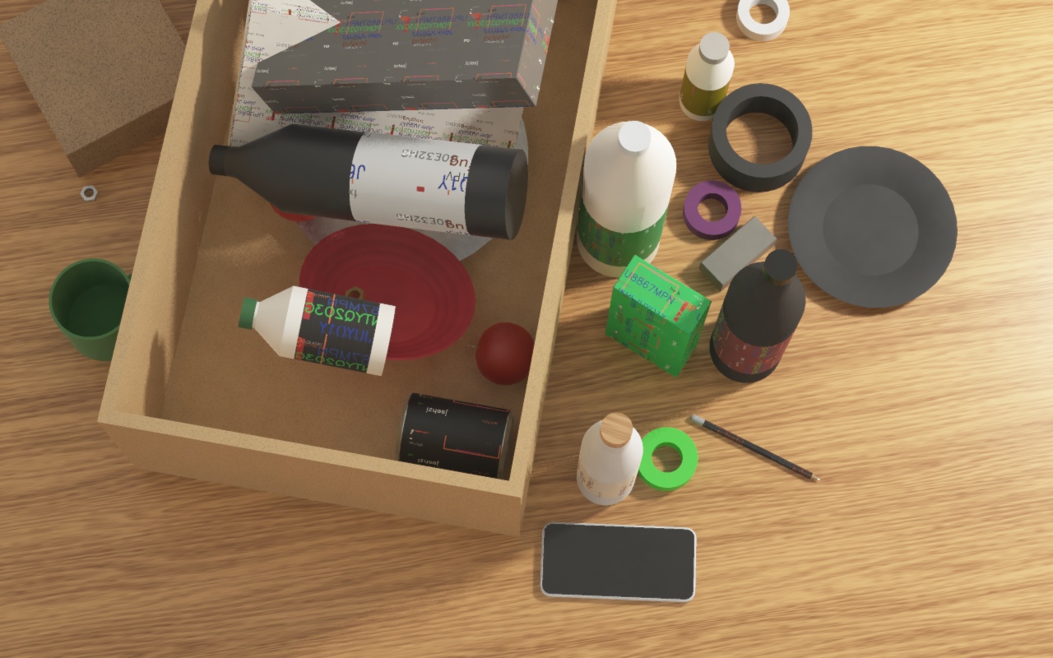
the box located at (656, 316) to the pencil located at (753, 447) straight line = 0.22 m
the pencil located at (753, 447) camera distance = 2.21 m
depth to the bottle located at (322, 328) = 2.06 m
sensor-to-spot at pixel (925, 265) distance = 2.26 m
